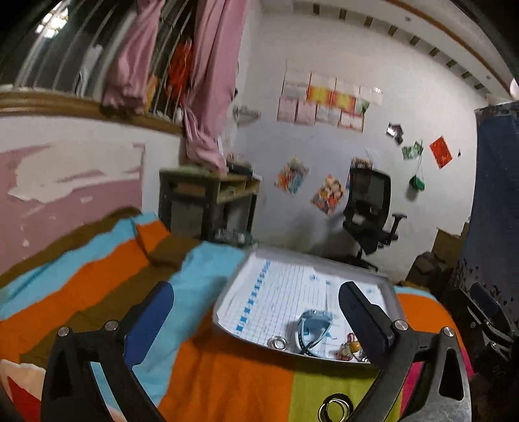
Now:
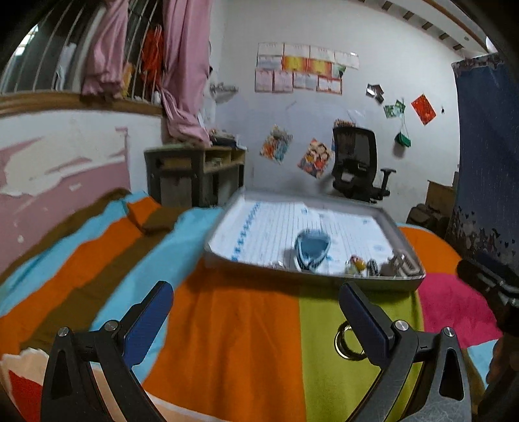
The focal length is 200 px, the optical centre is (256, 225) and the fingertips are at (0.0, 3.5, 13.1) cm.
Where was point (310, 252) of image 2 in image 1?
[311, 328]
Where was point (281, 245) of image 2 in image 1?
[285, 317]
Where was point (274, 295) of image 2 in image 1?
[272, 367]
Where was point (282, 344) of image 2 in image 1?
[273, 410]
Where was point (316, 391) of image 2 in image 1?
out of view
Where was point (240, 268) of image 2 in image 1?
[244, 343]
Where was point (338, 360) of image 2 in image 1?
out of view
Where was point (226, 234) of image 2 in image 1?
[234, 299]
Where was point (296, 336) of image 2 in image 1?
[287, 405]
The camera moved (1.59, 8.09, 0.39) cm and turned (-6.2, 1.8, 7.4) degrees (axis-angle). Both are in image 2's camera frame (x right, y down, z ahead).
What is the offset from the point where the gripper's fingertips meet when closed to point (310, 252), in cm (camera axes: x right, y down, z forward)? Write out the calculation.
In image 1: (311, 328)
Lens distortion: too large to triangulate
Depth ≈ 28.2 cm
Right of the camera ≈ 7.9 cm
Down from the camera ≈ 3.9 cm
From the fingertips = (right, down, depth) − fingertips = (7.9, 3.9, 28.2) − (0.0, 3.5, 13.1) = (7.9, 0.4, 15.1) cm
Is that point where the fingertips would close? no
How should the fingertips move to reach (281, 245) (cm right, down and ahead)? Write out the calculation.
In image 1: (285, 317)
Lens distortion: too large to triangulate
Depth ≈ 32.1 cm
Right of the camera = (x − centre x) × depth / focal length = (281 − 256) × 32.1 / 200 = 4.0 cm
Down from the camera = (y − centre y) × depth / focal length = (245 − 225) × 32.1 / 200 = 3.2 cm
From the fingertips = (right, down, depth) − fingertips = (4.0, 3.2, 32.1) − (0.0, 3.5, 13.1) = (4.0, -0.3, 19.0) cm
Is that point where the fingertips would close? no
